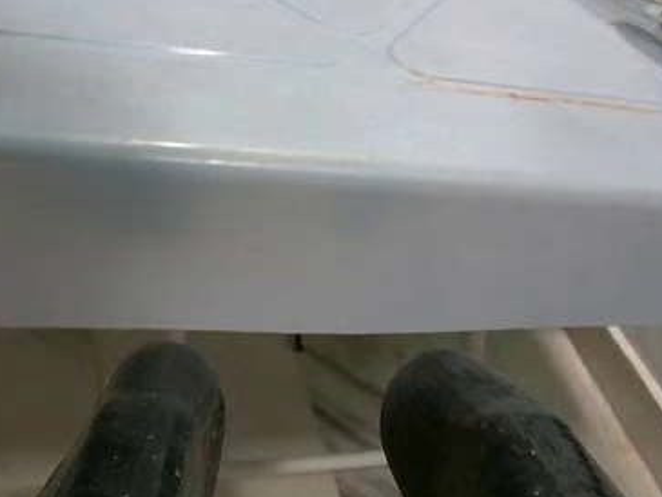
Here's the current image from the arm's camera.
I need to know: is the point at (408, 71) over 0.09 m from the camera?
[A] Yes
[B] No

A

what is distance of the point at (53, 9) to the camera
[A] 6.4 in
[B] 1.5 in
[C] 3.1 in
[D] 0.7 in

A

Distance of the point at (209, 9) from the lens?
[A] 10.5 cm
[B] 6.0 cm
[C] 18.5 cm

C

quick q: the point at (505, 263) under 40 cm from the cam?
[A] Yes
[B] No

A

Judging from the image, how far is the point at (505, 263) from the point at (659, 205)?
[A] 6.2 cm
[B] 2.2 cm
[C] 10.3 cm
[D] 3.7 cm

D

